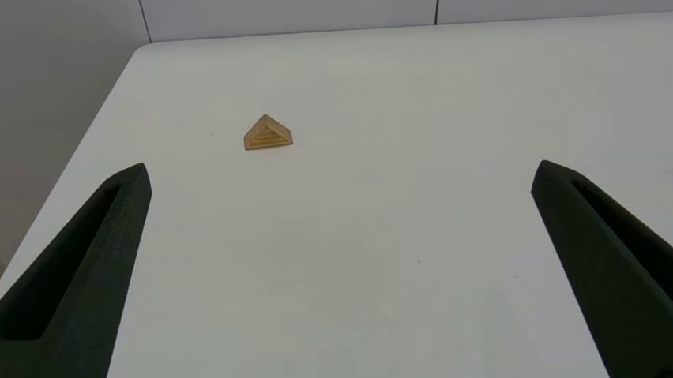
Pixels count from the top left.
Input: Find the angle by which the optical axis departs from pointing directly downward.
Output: 50°.
